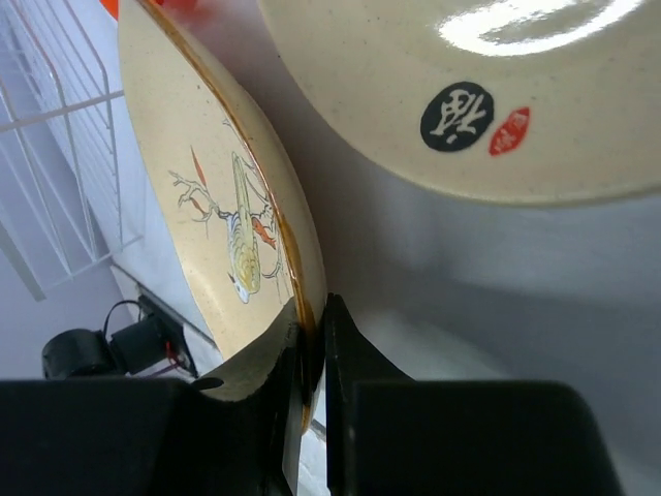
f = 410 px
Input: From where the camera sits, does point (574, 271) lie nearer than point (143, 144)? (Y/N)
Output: Y
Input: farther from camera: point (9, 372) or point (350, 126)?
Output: point (9, 372)
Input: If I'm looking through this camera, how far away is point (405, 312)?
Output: 0.154 meters
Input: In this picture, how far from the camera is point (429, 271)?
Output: 0.135 meters
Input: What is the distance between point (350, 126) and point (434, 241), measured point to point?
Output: 0.045 meters
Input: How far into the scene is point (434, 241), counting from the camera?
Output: 0.128 meters
